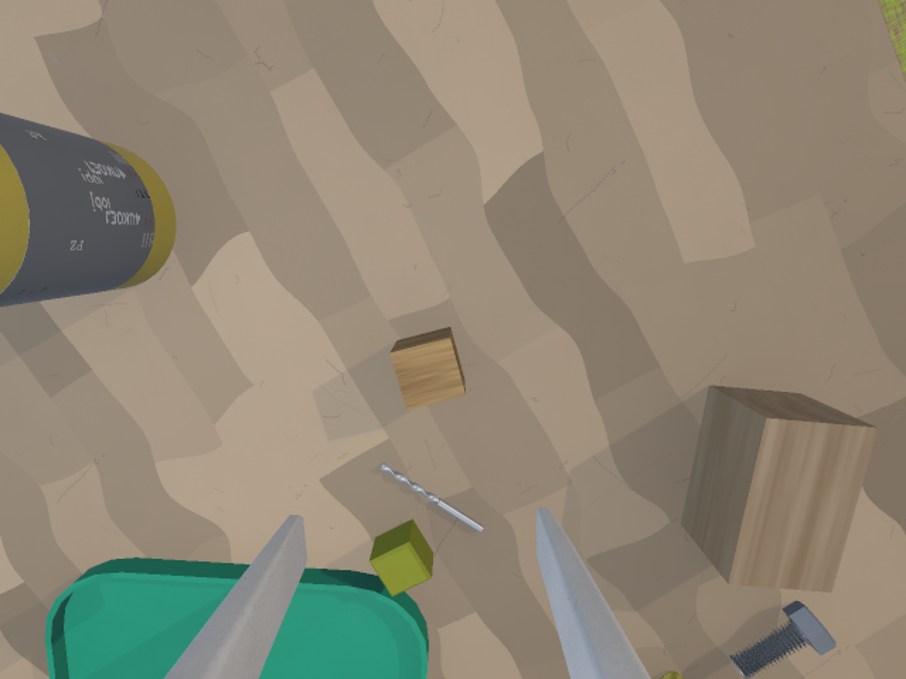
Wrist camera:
How far forward until the jaws are level with the bolt near (786, 640)? Use a full sentence.
Ignoring sideways offset, the bolt near (786, 640) is ahead of the fingertips along the tool axis by 6 centimetres.
Lateral offset direction of the block near (775, 487) relative to the TCP: left or right? Tell me briefly.
Measured against the claw, the block near (775, 487) lies right.
Is the target, the cube near (402, 558), left or right of where the fingers are? Use a full sentence.
For alignment with the cube near (402, 558), the direction of travel is left.
To get my fingers lined up with the bolt near (786, 640), which way and how far do I move sideways? Use a full sentence.
The side offset from the fingertips to the bolt near (786, 640) works out to 17 centimetres right.
My hand camera: how far up or down to the cube near (428, 368) from my aim? Use a full sentence.
In the end effector's frame, the cube near (428, 368)'s up/down displacement from the approach line is 4 centimetres up.
